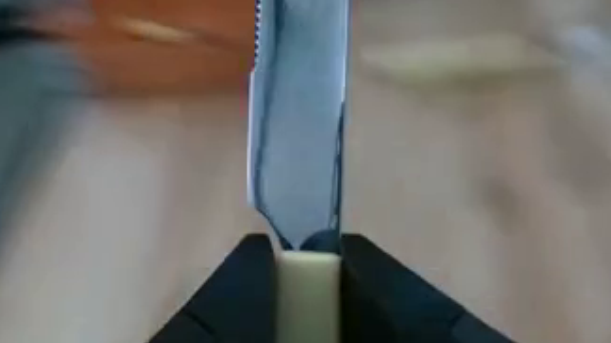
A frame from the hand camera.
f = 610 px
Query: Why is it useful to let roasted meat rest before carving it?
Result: Resting helps the meat hold on to more of its juices when it is cut.
Query: What depth does the camera see the point located at [300, 23] at? Tell me briefly.
Result: I'd say 10.4 cm.
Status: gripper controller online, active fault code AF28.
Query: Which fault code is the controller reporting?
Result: The controller is reporting fault code AF28.
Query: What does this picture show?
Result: It shows a close view of a grey tool with a partly serrated edge at a dark gripper, against a blurred pale brown background.
Query: What depth would a depth sensor at the camera report for the point at [606, 270]? Tell me briefly.
Result: Approximately 31.7 cm.
Query: Give the depth of the point at [49, 283] relative to the camera. Tell me briefly.
Result: The point at [49, 283] sits about 37.8 cm away.
Query: Camera distance of the blade located at [306, 98]? Tell me briefly.
Result: 10.6 cm or so.
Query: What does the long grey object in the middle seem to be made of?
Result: It seems to be made of metal.
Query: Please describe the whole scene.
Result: A grey, flat tool with a serrated section along one edge stands upright in the middle of the view, just above the dark fingers of a gripper with a pale block between them. Behind it is a very blurry pale brown surface. An orange-brown shape and some other indistinct things can be seen near the top.
